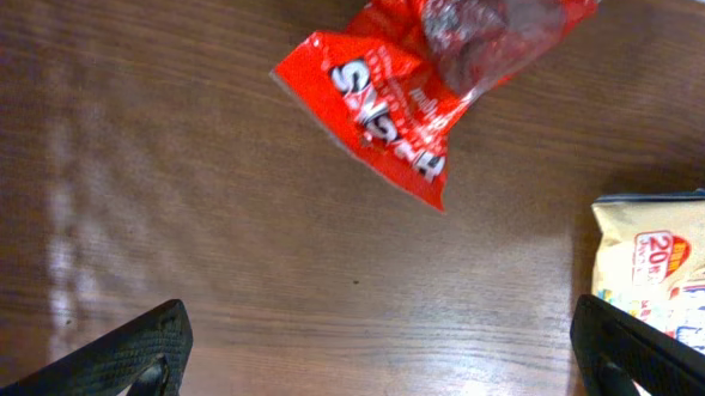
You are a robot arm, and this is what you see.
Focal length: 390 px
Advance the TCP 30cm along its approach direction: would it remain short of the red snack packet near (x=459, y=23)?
No.
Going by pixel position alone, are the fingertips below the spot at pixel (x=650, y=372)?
No.
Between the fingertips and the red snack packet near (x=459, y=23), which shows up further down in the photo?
The fingertips.
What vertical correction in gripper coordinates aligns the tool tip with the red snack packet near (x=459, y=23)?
2.3in up.
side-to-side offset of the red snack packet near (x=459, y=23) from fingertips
1.5in to the right.
